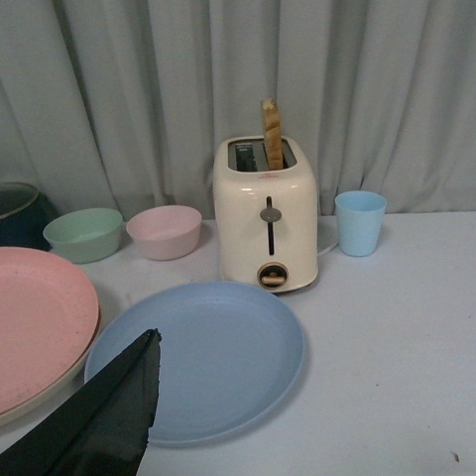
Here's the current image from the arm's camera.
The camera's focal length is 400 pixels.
Q: Is the toaster at (x=265, y=205) positioned less than 7 inches from the arm's fingertips? (Y/N)
A: N.
Q: is the blue plate at (x=231, y=344) more right than the gripper fingers
(Y/N)
A: N.
Q: In the wrist image, what vertical offset does the blue plate at (x=231, y=344) have from the end effector's pointing axis (inches)? No need to be exact.
A: It's 10 inches down.
Q: How far to go forward till I'm level with the blue plate at (x=231, y=344) (inches)? No need to be exact.
A: About 10 inches along the axis.
